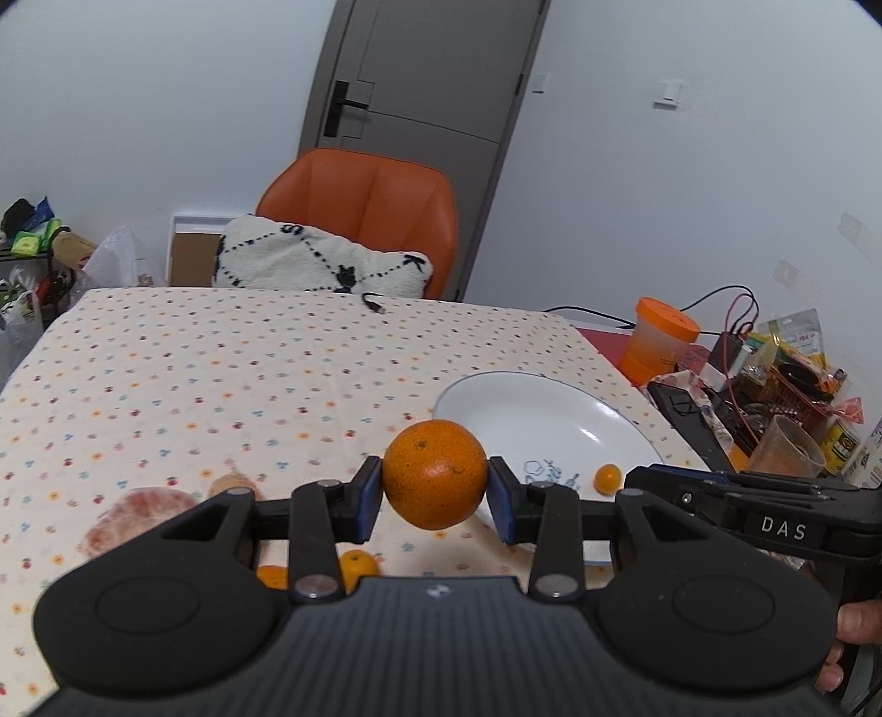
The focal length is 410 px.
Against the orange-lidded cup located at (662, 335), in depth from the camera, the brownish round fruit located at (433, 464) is closer.
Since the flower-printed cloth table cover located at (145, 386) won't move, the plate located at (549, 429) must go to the left in the image to meet it.
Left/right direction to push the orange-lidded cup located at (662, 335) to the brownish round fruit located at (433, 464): left.
